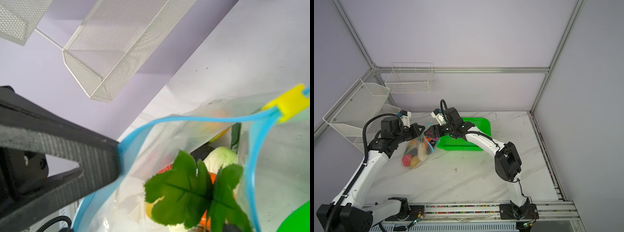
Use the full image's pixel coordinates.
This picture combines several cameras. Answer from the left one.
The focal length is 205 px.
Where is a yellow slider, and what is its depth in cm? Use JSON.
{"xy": [289, 103], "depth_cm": 9.0}
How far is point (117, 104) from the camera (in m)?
0.551
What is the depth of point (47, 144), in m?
0.083
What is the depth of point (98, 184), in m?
0.088
